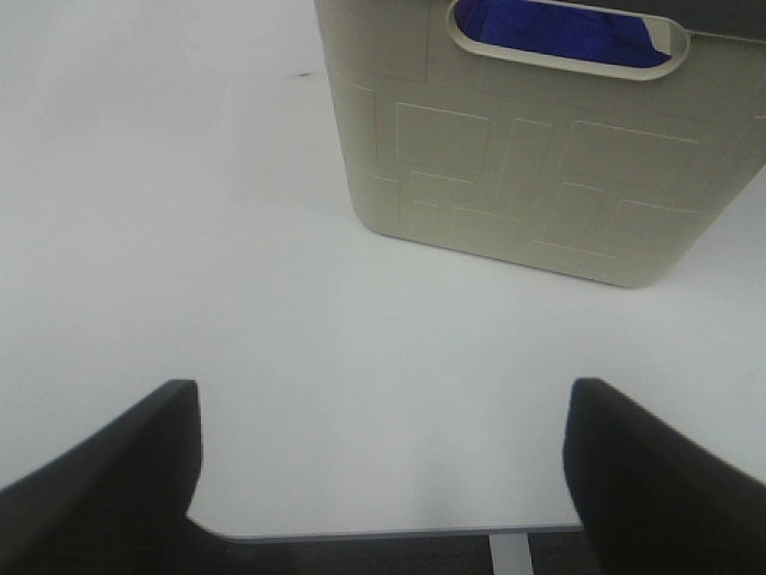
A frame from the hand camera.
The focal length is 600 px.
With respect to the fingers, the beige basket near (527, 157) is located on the right.
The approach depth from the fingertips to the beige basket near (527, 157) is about 16.1 cm.
